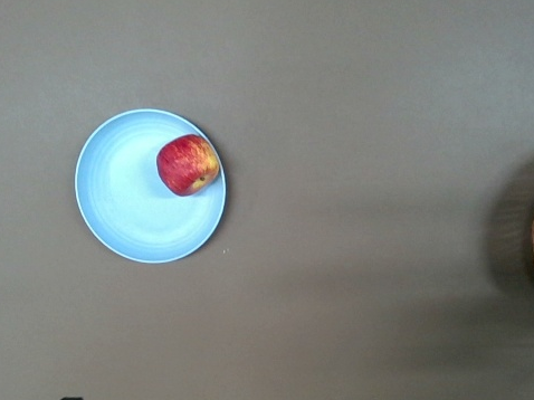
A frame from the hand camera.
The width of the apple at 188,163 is 2.8 inches.
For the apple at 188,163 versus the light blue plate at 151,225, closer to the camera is the apple.
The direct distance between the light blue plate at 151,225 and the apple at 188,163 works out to 4.9 inches.
